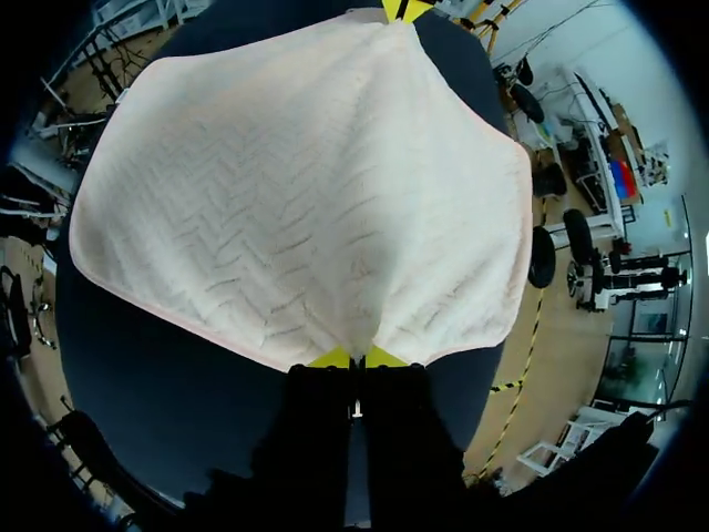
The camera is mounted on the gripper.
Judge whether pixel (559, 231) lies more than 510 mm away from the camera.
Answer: yep
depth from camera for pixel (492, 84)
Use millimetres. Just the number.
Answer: 323
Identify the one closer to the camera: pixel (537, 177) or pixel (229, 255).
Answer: pixel (229, 255)
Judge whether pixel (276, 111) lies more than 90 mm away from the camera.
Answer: yep
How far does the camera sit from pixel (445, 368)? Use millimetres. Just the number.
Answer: 248
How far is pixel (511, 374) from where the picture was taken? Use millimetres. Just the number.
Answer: 1200
